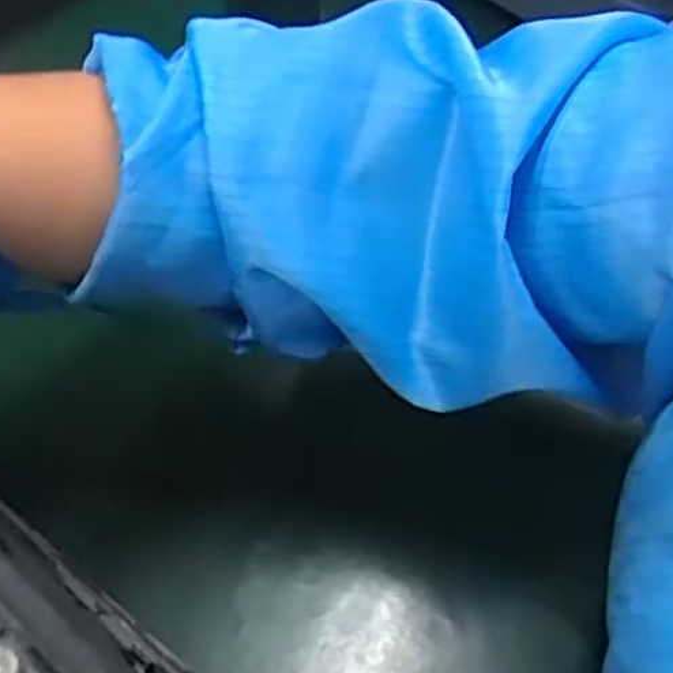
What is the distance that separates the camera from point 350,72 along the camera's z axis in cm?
28.4

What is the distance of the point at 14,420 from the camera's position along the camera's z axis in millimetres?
407

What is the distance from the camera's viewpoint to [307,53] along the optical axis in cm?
28.4

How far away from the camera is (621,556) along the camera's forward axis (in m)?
0.291

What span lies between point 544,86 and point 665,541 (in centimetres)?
13.3

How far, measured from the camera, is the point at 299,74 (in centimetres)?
28.0

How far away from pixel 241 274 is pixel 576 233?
0.098 meters

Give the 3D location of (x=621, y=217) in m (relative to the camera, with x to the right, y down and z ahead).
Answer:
(0.077, -0.033, 0.252)

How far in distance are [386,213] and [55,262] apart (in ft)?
0.347

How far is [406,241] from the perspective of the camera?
0.297 meters

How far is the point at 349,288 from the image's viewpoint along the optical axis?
28.6 cm

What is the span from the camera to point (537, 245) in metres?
0.275

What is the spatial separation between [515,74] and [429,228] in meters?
0.055

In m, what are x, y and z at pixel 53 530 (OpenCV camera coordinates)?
(-0.116, 0.078, 0.384)

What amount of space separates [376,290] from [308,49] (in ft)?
0.259

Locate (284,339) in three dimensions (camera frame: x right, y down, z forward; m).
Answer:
(-0.018, 0.000, 0.316)

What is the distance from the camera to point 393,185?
289mm
